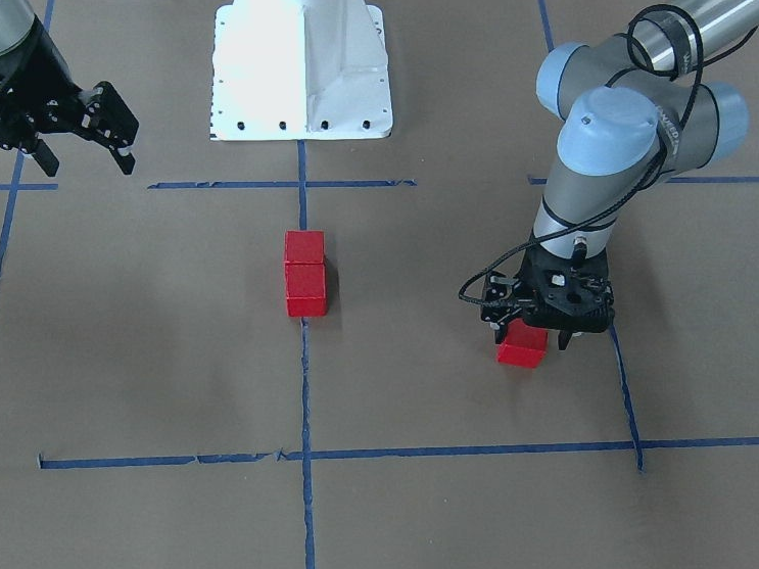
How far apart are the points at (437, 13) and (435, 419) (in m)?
0.698
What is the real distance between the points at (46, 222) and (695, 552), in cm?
92.0
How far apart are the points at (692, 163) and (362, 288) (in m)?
0.417
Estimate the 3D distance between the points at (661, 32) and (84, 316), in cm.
73.9
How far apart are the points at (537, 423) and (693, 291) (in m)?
0.306
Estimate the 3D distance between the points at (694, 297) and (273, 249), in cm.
57.1
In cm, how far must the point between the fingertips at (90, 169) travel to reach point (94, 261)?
19.1
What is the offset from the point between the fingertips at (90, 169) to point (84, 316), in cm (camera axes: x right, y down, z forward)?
-5.9, 14.8, 13.6
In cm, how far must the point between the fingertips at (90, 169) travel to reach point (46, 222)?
23.9
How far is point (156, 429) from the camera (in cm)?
84.0
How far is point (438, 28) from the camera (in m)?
1.135
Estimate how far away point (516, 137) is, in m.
1.055
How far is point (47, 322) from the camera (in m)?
0.887
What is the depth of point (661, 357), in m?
0.914
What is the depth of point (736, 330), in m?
0.929
